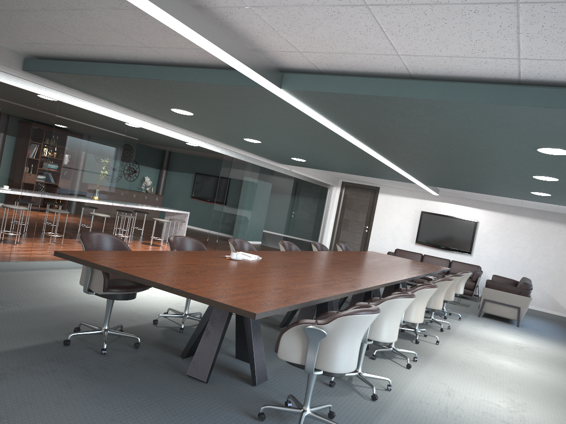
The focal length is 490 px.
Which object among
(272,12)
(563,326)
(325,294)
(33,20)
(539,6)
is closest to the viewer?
(539,6)

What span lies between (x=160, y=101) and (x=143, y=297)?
204cm

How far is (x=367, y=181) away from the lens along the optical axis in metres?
12.0

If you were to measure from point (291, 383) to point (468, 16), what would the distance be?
8.34 ft

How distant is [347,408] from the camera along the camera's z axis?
3.18 meters

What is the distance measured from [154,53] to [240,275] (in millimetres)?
1901

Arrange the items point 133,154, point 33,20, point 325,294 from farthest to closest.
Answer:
point 133,154 → point 33,20 → point 325,294

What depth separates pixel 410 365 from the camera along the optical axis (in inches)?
170

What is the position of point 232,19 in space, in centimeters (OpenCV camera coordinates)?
(-29, -109, 277)

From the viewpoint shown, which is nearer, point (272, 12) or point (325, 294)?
point (272, 12)

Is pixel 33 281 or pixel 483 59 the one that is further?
pixel 33 281

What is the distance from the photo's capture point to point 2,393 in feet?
8.23

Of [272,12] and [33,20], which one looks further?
[33,20]

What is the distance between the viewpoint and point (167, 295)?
539cm

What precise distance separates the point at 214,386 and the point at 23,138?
138 inches

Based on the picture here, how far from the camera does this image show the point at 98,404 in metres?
2.58

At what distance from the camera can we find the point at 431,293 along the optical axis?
4407 millimetres

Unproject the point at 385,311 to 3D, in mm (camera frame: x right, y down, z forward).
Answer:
(716, 697, 3423)

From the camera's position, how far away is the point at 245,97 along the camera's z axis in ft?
13.3

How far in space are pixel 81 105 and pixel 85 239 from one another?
108 inches

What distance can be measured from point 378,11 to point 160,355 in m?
2.66

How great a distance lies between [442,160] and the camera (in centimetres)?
539

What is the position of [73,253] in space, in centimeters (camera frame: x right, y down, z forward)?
(-123, 24, 289)
